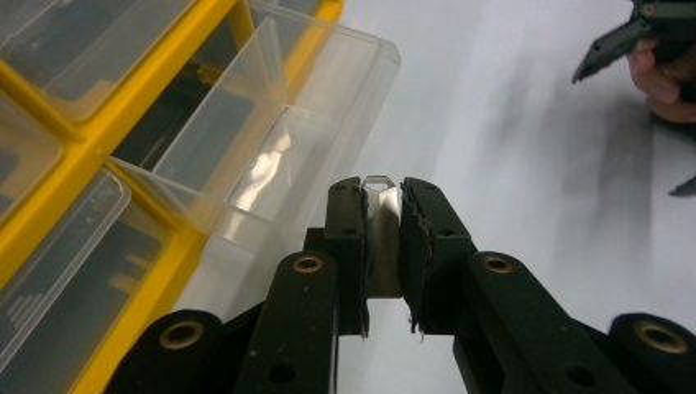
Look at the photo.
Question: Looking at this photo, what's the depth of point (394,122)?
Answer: Approx. 29.2 cm.

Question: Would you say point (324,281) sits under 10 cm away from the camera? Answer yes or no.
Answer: Yes.

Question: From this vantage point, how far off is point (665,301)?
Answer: Approx. 23.3 cm.

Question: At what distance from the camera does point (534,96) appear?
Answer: Approx. 30.7 cm.

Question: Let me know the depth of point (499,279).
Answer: Approx. 6.7 cm.

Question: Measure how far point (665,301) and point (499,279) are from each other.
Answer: Approx. 25.1 cm.

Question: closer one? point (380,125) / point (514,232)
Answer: Point (514,232).

